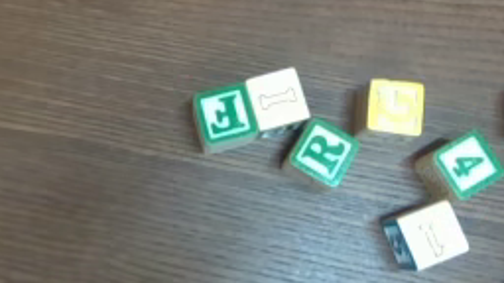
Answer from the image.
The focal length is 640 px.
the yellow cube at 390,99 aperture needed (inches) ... 1.4
